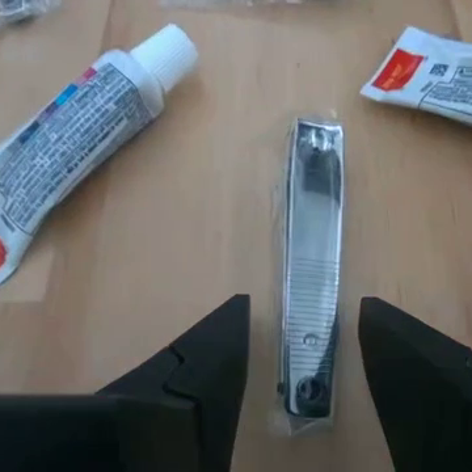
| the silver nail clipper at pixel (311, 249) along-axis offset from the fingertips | 1 centimetre |
